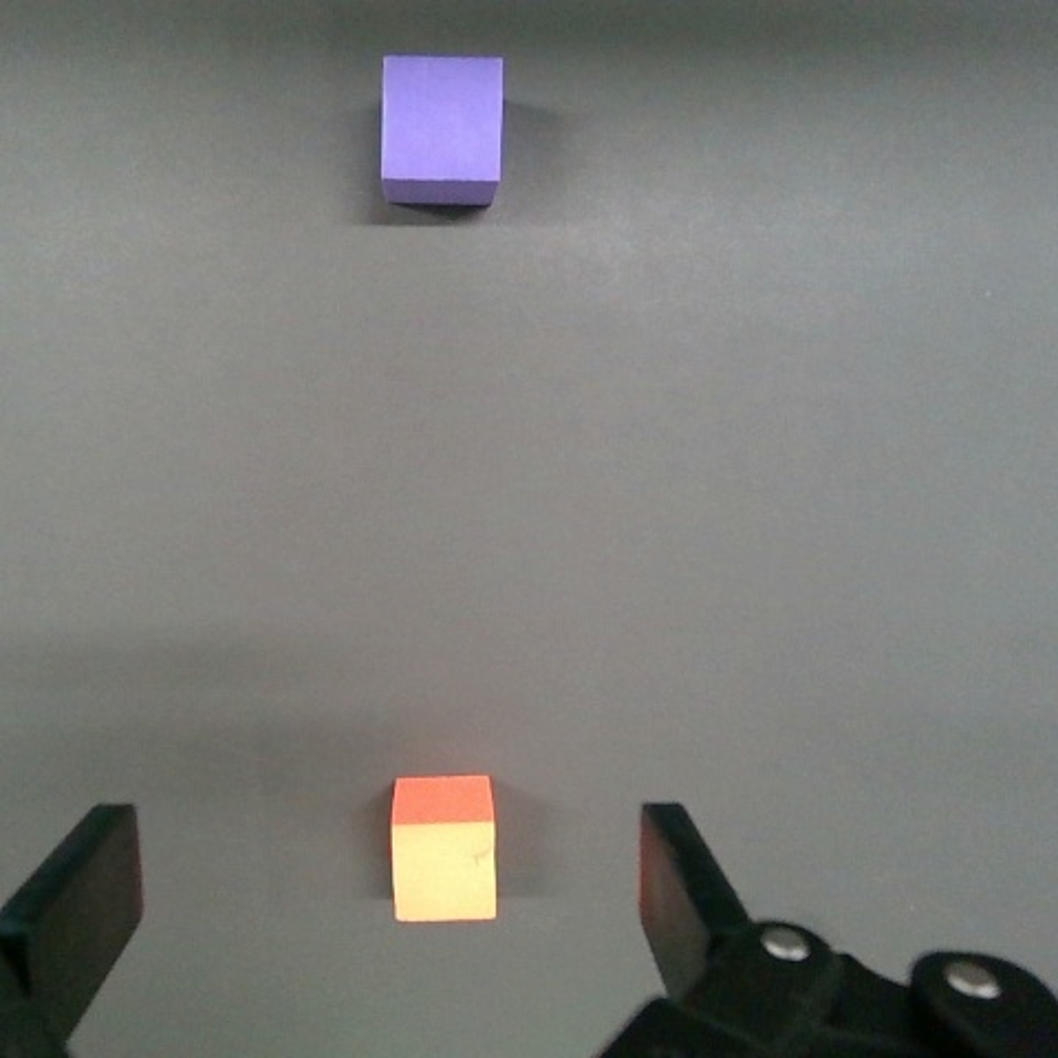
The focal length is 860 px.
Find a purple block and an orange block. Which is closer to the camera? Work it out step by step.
Purple block: pixel (441, 131), depth ≈ 43.4 cm
Orange block: pixel (441, 851), depth ≈ 50.0 cm
Comparison: 43.4 < 50.0
Closer: purple block
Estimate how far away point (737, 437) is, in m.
0.516
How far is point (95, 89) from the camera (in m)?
0.485
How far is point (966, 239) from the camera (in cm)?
49.6
